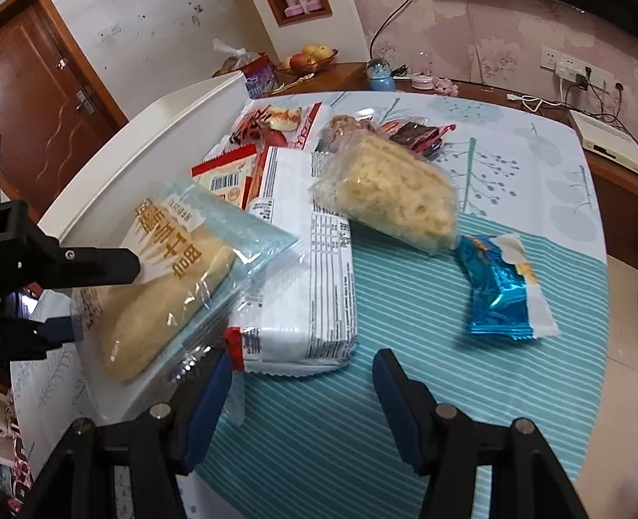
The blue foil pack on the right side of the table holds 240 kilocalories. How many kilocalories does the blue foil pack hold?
240 kilocalories

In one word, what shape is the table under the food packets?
Round

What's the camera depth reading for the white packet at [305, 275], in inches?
~5.2 inches.

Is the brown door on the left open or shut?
The brown door looks shut.

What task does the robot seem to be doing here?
Sorting packaged food

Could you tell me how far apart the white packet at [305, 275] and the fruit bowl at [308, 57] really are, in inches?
~44.0 inches.

